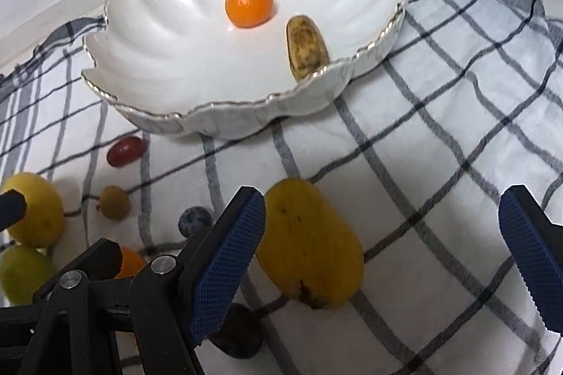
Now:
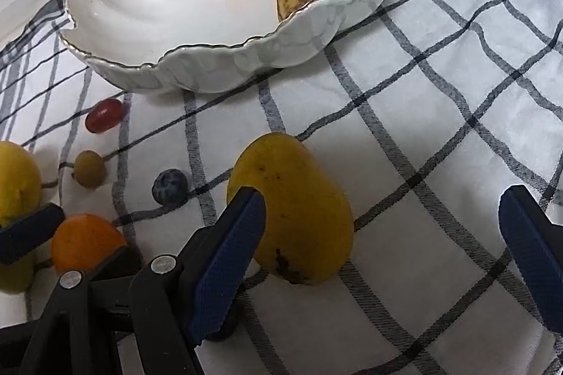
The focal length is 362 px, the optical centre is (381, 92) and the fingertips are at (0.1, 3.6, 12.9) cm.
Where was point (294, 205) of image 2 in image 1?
[312, 242]
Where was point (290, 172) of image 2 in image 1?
[308, 214]
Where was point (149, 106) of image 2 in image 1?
[169, 144]
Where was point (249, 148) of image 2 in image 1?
[270, 191]
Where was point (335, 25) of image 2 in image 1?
[345, 80]
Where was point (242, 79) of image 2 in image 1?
[260, 126]
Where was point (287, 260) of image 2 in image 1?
[309, 290]
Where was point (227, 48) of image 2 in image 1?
[251, 104]
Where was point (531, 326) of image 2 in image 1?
[515, 343]
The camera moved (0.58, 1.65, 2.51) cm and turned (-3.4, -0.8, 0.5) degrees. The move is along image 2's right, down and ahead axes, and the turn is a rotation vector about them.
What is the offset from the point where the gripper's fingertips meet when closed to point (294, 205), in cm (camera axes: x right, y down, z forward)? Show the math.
In image 1: (312, 242)
Lens distortion: significant, but it mostly cancels in the depth
Corrected for the turn = (312, 242) rotated by (3.4, 0.8, -0.5) degrees = (320, 218)
Shift in x = 320 − 294 = 26 px
Pixels from centre = 320 − 381 = -61 px
Depth = (focal length × move right − pixels from centre × move ahead) / shift = (362 × 0.58 − (-61) × 2.51) / 26 = (209.96 − (-153.11)) / 26 = 363.07 / 26 = 14.0 cm
Right of the camera ≈ -3.6 cm
Down from the camera ≈ 4.7 cm
From the fingertips = (right, down, depth) − fingertips = (-3.6, 4.7, 14.0) − (0.1, 3.6, 12.9) = (-3.7, 1.1, 1.1) cm
Between the fingers? maybe
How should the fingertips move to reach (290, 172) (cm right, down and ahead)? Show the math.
In image 1: (308, 214)
Lens distortion: small
Corrected for the turn = (308, 214) rotated by (3.4, 0.8, -0.5) degrees = (315, 191)
Shift in x = 315 − 290 = 25 px
Pixels from centre = 315 − 381 = -66 px
Depth = (focal length × move right − pixels from centre × move ahead) / shift = (362 × 0.58 − (-66) × 2.51) / 25 = (209.96 − (-165.66)) / 25 = 375.62 / 25 = 15.0 cm
Right of the camera ≈ -3.9 cm
Down from the camera ≈ 3.5 cm
From the fingertips = (right, down, depth) − fingertips = (-3.9, 3.5, 15.0) − (0.1, 3.6, 12.9) = (-4.0, -0.1, 2.1) cm
Between the fingers? no
